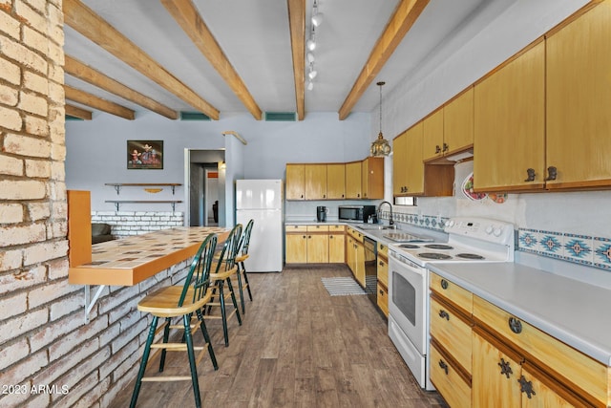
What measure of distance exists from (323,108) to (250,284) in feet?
11.6

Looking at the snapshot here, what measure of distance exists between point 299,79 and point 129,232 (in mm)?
4673

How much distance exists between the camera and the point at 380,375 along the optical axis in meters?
2.05

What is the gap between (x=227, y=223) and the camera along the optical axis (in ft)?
16.3

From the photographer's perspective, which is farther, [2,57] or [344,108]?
[344,108]

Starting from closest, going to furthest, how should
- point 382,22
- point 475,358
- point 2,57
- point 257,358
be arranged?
point 2,57 < point 475,358 < point 257,358 < point 382,22

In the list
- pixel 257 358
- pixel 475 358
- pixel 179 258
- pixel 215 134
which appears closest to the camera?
pixel 475 358

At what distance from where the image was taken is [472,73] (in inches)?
100

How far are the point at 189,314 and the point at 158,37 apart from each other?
292 cm

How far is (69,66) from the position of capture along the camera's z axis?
3.38m

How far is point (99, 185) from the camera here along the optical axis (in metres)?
5.75

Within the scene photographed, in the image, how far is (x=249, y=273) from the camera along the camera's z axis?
485 centimetres

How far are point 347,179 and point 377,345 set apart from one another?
11.2 feet

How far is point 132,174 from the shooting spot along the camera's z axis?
5762 mm

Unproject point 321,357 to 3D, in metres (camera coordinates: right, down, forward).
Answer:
(0.13, 1.25, 2.27)

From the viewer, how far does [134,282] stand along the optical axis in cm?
141

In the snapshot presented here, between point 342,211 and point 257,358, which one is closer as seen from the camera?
point 257,358

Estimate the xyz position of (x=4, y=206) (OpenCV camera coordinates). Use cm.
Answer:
(-118, 1, 109)

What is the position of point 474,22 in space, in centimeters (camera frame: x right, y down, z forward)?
(147, -158, 243)

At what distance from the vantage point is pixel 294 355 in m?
2.30

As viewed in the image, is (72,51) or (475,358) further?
(72,51)

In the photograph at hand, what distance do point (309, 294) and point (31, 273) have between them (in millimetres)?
2989

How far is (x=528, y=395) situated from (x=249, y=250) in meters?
4.25
